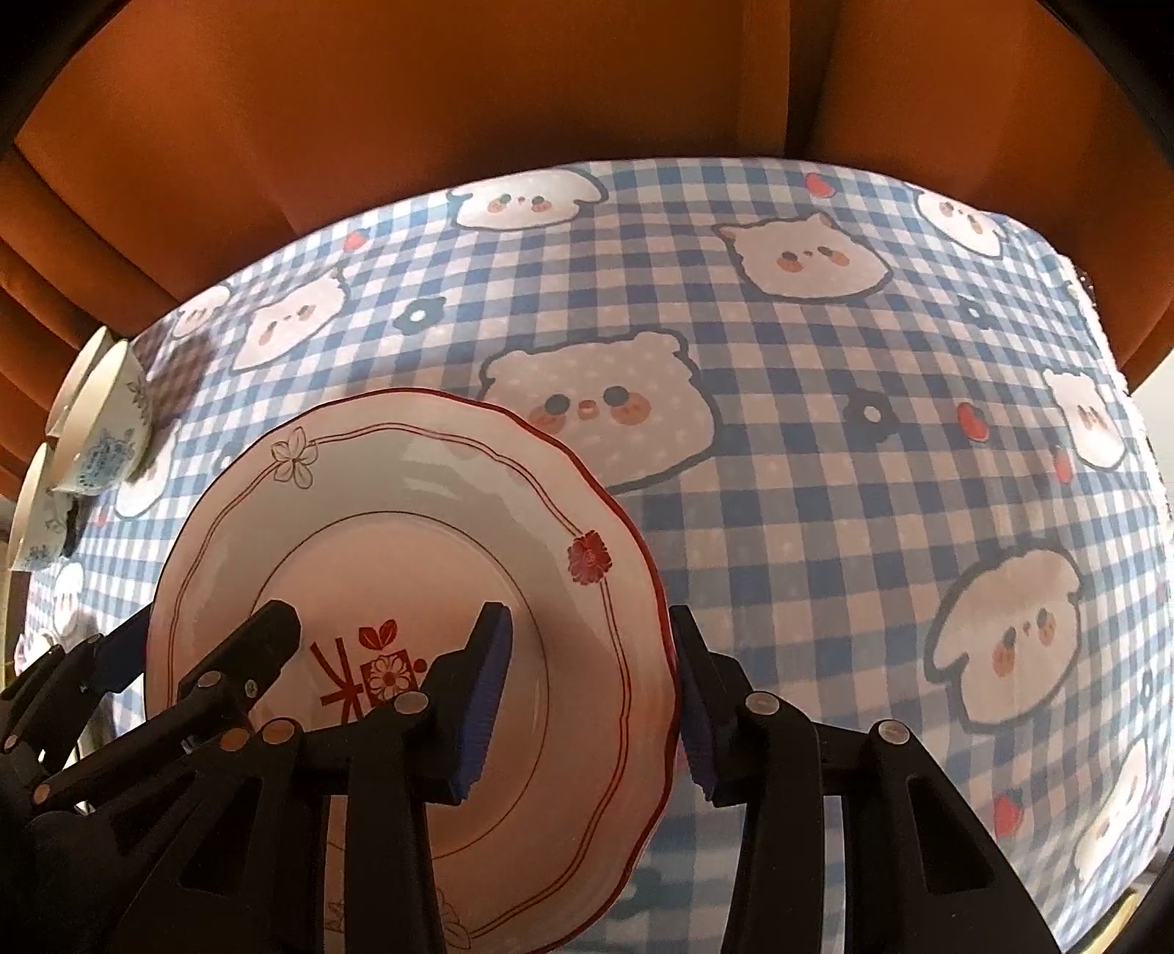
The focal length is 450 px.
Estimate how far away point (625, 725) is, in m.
0.092
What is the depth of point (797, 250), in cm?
20.8
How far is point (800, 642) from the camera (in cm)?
13.6
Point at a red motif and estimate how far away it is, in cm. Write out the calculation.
Pixel: (588, 558)
Opposite edges: (576, 538), (598, 581)
Span in the image = √((598 - 576)² + (581 - 538)²) = 48 px
Physical span ≈ 1.2 cm
Depth = focal length × physical span / span in the image = 450 × 1.2 / 48 = 11.2 cm
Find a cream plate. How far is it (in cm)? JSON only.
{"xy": [389, 511], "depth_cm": 13.8}
